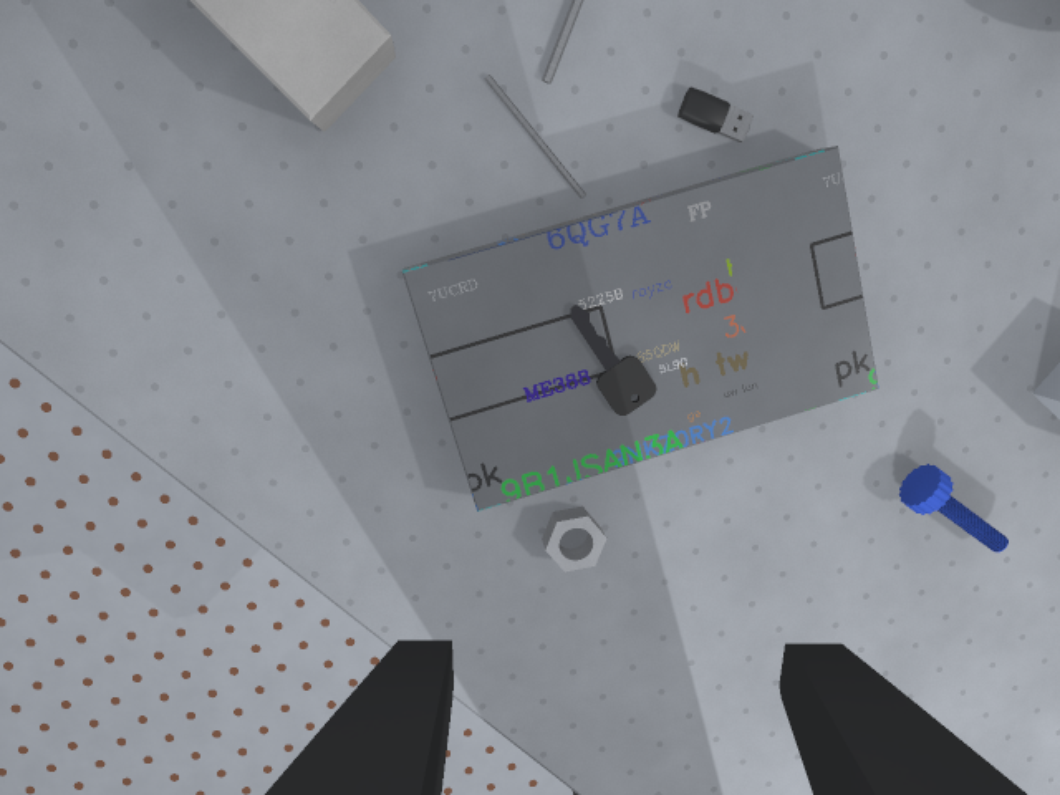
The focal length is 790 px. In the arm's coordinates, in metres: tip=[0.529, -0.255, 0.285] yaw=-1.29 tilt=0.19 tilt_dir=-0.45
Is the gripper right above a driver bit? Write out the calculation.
Driver bit: at (535, 136)
Going straight down, the gripper lands at: (483, 342)
Error right in the picture ≈ 0.025 m
Error up in the picture ≈ 0.086 m
Picture right, in the arm's axes = (cos(yaw), sin(yaw)) = (cos(-1.29), sin(-1.29)) = (0.277, -0.961)
Picture up, in the arm's axes = (-sin(yaw), cos(yaw)) = (0.961, 0.277)
Move = error right * picture right + error up * picture up = 0.025 * (0.277, -0.961) + 0.086 * (0.961, 0.277) = (0.090, 0.000) m
Target = tip + move = (0.529, -0.255) + (0.090, 0.000) = (0.619, -0.255) m
Length of the move = sqrt(0.090^2 + 0.000^2) = 0.090 m
Lined up (within 0.02 m)? 0.090 >= 0.02, so no
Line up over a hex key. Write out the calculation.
Hex key: at (562, 40)
Going straight down, the gripper lands at: (483, 342)
Error right in the picture ≈ 0.036 m
Error up in the picture ≈ 0.124 m
Picture right, in the arm's axes = (cos(yaw), sin(yaw)) = (cos(-1.29), sin(-1.29)) = (0.277, -0.961)
Picture up, in the arm's axes = (-sin(yaw), cos(yaw)) = (0.961, 0.277)
Move = error right * picture right + error up * picture up = 0.036 * (0.277, -0.961) + 0.124 * (0.961, 0.277) = (0.129, 0.000) m
Target = tip + move = (0.529, -0.255) + (0.129, 0.000) = (0.658, -0.255) m
Length of the move = sqrt(0.129^2 + 0.000^2) = 0.129 m
Already lined up (within 0.02 m)? 0.129 >= 0.02, so no
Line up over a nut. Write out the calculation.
Nut: at (582, 552)
Going straight down, the gripper lands at: (483, 342)
Error right in the picture ≈ 0.048 m
Error up in the picture ≈ -0.105 m
Picture right, in the arm's axes = (cos(yaw), sin(yaw)) = (cos(-1.29), sin(-1.29)) = (0.277, -0.961)
Picture up, in the arm's axes = (-sin(yaw), cos(yaw)) = (0.961, 0.277)
Move = error right * picture right + error up * picture up = 0.048 * (0.277, -0.961) + (-0.105) * (0.961, 0.277) = (-0.088, -0.075) m
Target = tip + move = (0.529, -0.255) + (-0.088, -0.075) = (0.441, -0.330) m
Length of the move = sqrt((-0.088)^2 + (-0.075)^2) = 0.116 m
Already lined up (within 0.02 m)? 0.116 >= 0.02, so no
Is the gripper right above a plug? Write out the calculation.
Plug: at (714, 115)
Going straight down, the gripper lands at: (483, 342)
Error right in the picture ≈ 0.102 m
Error up in the picture ≈ 0.094 m
Picture right, in the arm's axes = (cos(yaw), sin(yaw)) = (cos(-1.29), sin(-1.29)) = (0.277, -0.961)
Picture up, in the arm's axes = (-sin(yaw), cos(yaw)) = (0.961, 0.277)
Move = error right * picture right + error up * picture up = 0.102 * (0.277, -0.961) + 0.094 * (0.961, 0.277) = (0.119, -0.072) m
Target = tip + move = (0.529, -0.255) + (0.119, -0.072) = (0.648, -0.327) m
Length of the move = sqrt(0.119^2 + (-0.072)^2) = 0.139 m
Lined up (within 0.02 m)? 0.139 >= 0.02, so no
